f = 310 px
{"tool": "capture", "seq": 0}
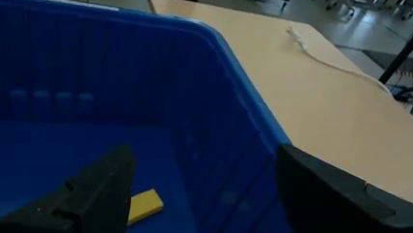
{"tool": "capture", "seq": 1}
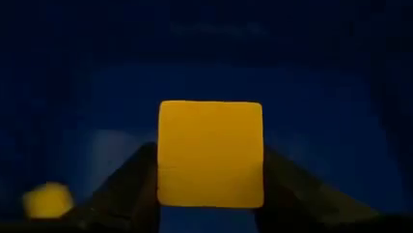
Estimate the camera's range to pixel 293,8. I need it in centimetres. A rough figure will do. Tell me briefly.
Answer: About 37 centimetres from the camera.
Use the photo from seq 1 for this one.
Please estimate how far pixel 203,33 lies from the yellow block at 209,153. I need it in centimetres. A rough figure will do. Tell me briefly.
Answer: Straight line: 32 centimetres.
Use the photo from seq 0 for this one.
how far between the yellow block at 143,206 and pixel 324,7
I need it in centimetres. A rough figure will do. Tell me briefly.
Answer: About 481 centimetres apart.
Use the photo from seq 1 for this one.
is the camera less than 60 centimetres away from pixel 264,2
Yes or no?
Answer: Yes
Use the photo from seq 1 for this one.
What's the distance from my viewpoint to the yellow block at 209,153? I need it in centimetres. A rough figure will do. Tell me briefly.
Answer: 9 centimetres.
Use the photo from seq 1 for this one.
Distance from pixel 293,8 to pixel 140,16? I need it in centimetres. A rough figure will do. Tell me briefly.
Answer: Approximately 18 centimetres.
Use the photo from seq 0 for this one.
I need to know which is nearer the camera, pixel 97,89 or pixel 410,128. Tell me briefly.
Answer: The closer one is pixel 97,89.
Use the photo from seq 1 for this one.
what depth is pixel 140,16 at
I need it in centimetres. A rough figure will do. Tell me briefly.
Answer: Roughly 37 centimetres.
